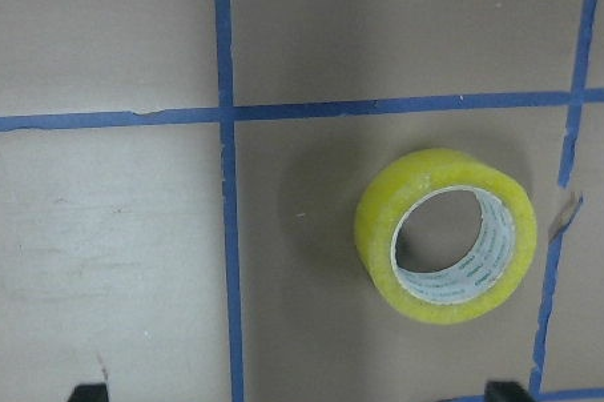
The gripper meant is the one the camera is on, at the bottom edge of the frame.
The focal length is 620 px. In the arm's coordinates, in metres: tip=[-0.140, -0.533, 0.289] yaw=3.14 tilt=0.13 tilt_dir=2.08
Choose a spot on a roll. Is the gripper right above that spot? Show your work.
Roll: at (459, 292)
Going straight down, the gripper lands at: (250, 171)
Error right in the picture ≈ 0.140 m
Error up in the picture ≈ -0.083 m
Picture right, in the arm's axes = (cos(yaw), sin(yaw)) = (cos(3.14), sin(3.14)) = (-1.000, 0.002)
Picture up, in the arm's axes = (-sin(yaw), cos(yaw)) = (-0.002, -1.000)
Move = error right * picture right + error up * picture up = 0.140 * (-1.000, 0.002) + (-0.083) * (-0.002, -1.000) = (-0.140, 0.083) m
Goal = tip + move = (-0.140, -0.533) + (-0.140, 0.083) = (-0.280, -0.450) m
Distance to move = sqrt((-0.140)^2 + 0.083^2) = 0.163 m
Lined up (within 0.02 m)? 0.163 >= 0.02, so no
